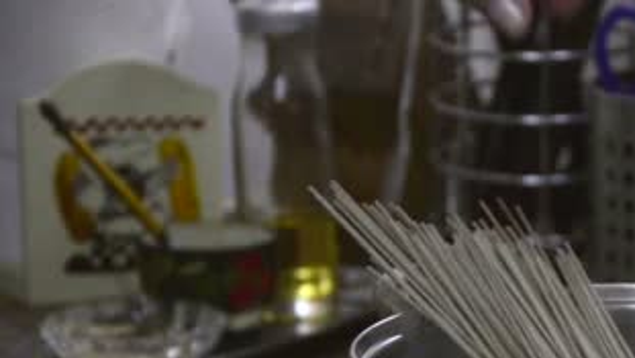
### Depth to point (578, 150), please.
1.873 m.

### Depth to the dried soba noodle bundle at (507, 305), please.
1.237 m.

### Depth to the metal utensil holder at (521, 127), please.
1.849 m.

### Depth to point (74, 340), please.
1.748 m.

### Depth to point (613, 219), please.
1.820 m.

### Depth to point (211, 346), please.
1.749 m.

